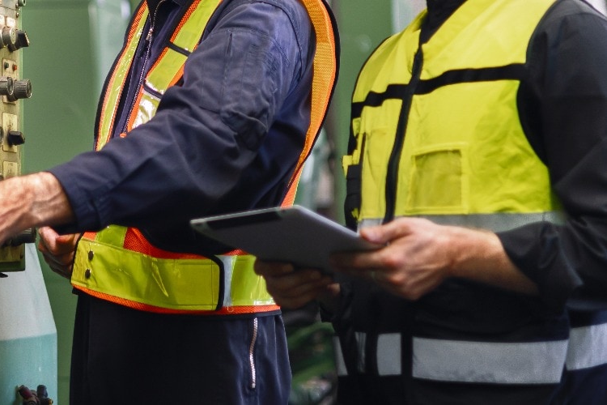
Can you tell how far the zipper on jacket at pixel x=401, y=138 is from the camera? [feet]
6.9

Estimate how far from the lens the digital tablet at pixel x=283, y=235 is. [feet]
6.2

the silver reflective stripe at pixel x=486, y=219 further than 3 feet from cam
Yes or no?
yes

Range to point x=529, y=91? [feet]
6.4

